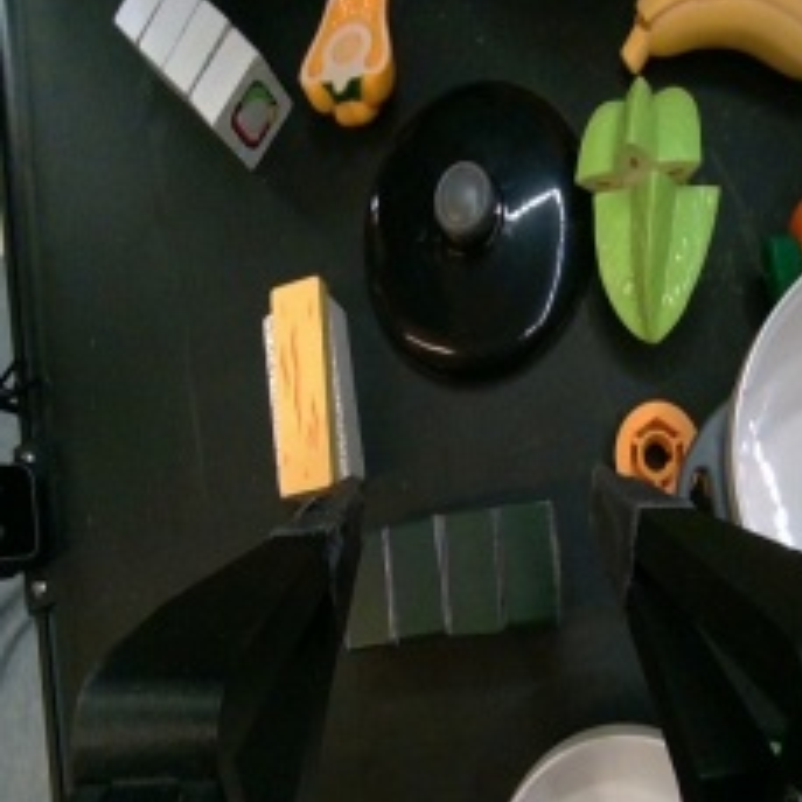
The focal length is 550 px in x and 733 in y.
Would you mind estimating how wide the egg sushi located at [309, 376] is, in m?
Something like 0.039 metres.
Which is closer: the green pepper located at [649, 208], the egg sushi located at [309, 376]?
The green pepper, by the look of it.
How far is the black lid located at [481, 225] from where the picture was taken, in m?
I'd estimate 0.253 metres.
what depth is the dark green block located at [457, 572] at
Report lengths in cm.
Estimated at 22.6 centimetres.
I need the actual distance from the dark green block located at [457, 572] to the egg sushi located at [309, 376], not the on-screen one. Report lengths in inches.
4.0 inches or so.
